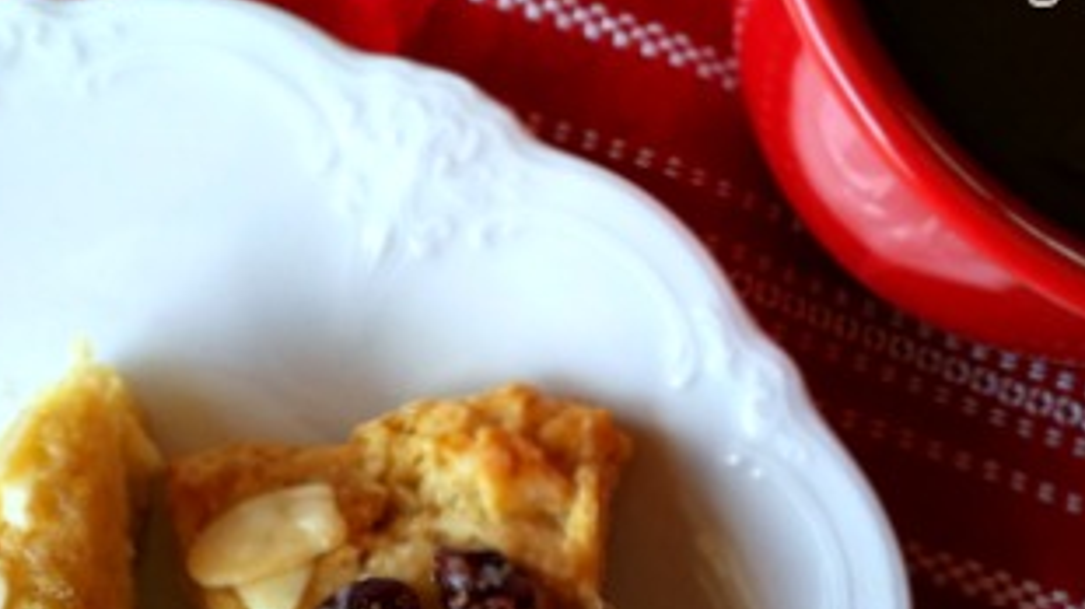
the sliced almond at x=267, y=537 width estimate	0.4 inches.
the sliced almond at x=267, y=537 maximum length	0.7 inches.
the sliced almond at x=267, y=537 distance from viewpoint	14.2 inches.
